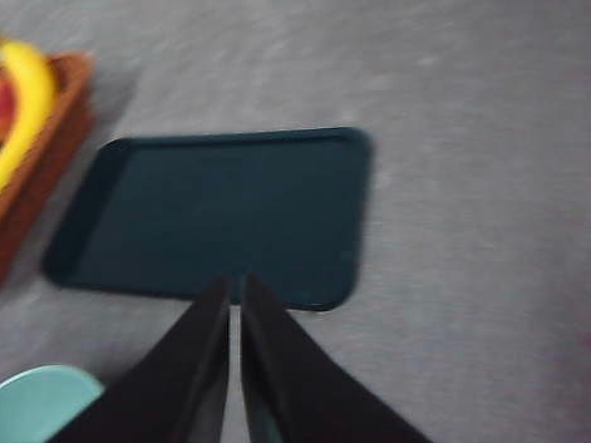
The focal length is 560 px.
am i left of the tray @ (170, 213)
no

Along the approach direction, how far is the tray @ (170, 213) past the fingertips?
approximately 12.5 in

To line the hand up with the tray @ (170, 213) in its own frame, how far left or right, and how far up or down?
2.0 in to the left, then 5.5 in down

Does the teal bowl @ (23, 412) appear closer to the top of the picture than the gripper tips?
no

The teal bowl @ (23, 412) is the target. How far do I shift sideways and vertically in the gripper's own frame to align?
5.2 in to the left, then 8.1 in down

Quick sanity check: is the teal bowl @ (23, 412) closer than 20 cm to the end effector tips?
no

